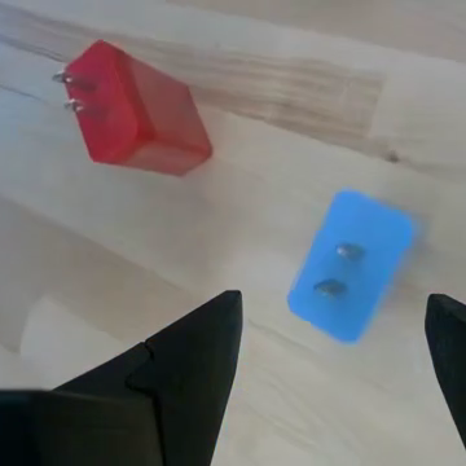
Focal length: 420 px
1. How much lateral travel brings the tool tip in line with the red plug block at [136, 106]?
0.074 m to the left
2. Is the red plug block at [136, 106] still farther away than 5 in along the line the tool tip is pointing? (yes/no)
no
